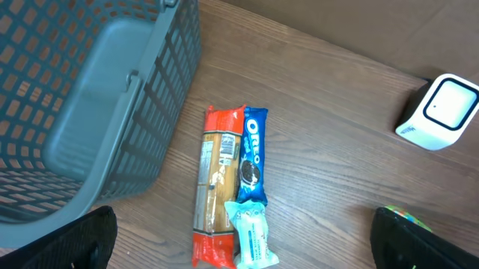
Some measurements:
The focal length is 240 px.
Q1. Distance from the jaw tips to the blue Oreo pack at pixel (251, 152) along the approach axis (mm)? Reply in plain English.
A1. Depth-wise, along the approach, the blue Oreo pack at pixel (251, 152) lies in front of the fingers by 331mm.

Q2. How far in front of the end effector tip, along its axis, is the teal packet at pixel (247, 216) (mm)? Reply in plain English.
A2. The along-axis distance from the fingertips to the teal packet at pixel (247, 216) works out to 245mm.

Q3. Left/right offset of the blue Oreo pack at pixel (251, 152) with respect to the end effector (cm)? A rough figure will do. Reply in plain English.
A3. The side-to-side move that centers the gripper on the blue Oreo pack at pixel (251, 152) is 2cm right.

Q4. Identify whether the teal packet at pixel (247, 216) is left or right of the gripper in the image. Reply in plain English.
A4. Horizontally, the teal packet at pixel (247, 216) is offset from the gripper to the right.

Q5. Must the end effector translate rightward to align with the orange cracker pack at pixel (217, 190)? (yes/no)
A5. No.

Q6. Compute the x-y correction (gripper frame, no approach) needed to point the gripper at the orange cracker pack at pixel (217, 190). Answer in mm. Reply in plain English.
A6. The in-plane displacement from the gripper axis to the orange cracker pack at pixel (217, 190) amounts to 40mm left and 204mm down.

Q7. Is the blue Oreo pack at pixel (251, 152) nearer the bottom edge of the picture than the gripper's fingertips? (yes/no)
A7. No.

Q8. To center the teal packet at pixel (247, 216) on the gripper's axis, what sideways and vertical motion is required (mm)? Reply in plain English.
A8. The sideways and vertical offset from the gripper's axis to the teal packet at pixel (247, 216) is 12mm right and 240mm down.

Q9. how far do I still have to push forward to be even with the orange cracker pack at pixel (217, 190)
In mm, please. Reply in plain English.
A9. Projected onto the approach axis, the distance from the fingertips to the orange cracker pack at pixel (217, 190) comes to 272mm.

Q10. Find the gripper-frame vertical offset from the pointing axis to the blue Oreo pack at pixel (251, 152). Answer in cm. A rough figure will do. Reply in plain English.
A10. In the gripper frame, the vertical correction needed to align with the blue Oreo pack at pixel (251, 152) is 16cm down.

